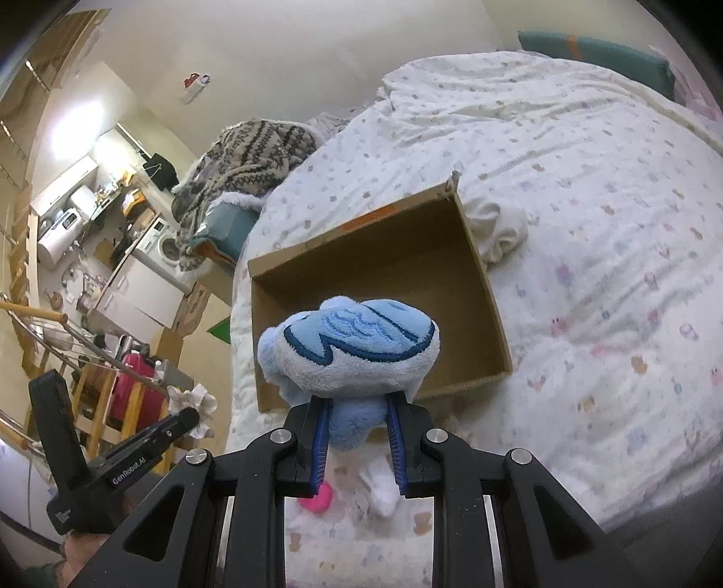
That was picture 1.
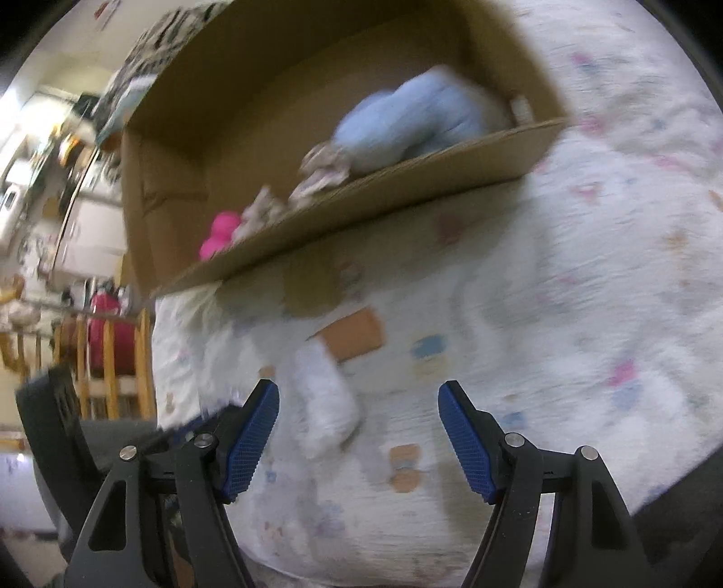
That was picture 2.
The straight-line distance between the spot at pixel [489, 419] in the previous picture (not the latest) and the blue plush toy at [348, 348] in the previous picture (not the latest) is 22.5cm.
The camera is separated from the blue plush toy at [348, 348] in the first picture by 9.8cm.
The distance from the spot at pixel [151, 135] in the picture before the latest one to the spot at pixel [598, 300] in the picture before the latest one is 400.4cm.
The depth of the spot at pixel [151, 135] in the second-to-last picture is 212.5cm.
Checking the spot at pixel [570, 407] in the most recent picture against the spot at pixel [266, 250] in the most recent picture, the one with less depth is the spot at pixel [570, 407] in the most recent picture.
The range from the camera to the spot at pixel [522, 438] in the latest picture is 7.1cm.
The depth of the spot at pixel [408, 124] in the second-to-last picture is 73.2cm.
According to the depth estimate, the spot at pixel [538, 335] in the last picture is 11.4cm from the camera.
